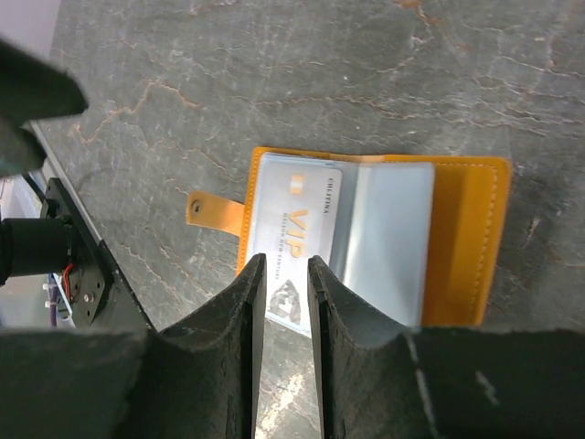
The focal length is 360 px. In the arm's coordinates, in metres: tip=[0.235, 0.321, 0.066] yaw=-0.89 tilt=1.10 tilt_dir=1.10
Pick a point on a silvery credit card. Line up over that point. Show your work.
Silvery credit card: pixel (297, 187)
Where the gripper would land: (335, 259)
Gap right in the image ≈ -0.022 m
Gap up in the image ≈ 0.037 m
Image right, in the arm's axes = (cos(yaw), sin(yaw)) = (cos(-0.89), sin(-0.89)) = (0.629, -0.777)
Image up, in the arm's axes = (-sin(yaw), cos(yaw)) = (0.777, 0.629)
Move = gap right * image right + gap up * image up = -0.022 * (0.629, -0.777) + 0.037 * (0.777, 0.629) = (0.015, 0.040) m
Target = tip + move = (0.235, 0.321) + (0.015, 0.040) = (0.250, 0.361) m
Length of the move = sqrt(0.015^2 + 0.040^2) = 0.043 m
Lined up to begin with (within 0.02 m)? 0.043 >= 0.02, so no
